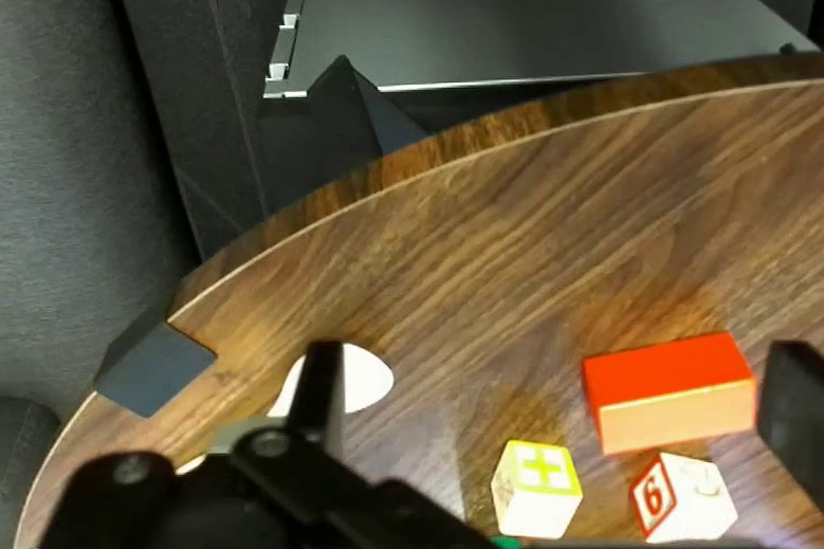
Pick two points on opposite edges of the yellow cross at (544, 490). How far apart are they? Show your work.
Physical size ≈ 4.2 cm
Edge pixels: (490, 486), (582, 494)
Apparent size = √((582 − 490)² + (494 − 486)²) = 92 px
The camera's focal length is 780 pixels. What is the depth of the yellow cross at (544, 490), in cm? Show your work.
Distance from the camera = focal length × physical size ÷ apparent size = 780 × 4.2 ÷ 92 = 35.6 cm
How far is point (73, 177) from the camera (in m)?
1.03
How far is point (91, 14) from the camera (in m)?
1.01
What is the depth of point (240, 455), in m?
0.11
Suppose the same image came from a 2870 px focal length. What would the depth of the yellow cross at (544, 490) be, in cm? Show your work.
Distance from the camera = focal length × physical size ÷ apparent size = 2870 × 4.2 ÷ 92 = 131.0 cm
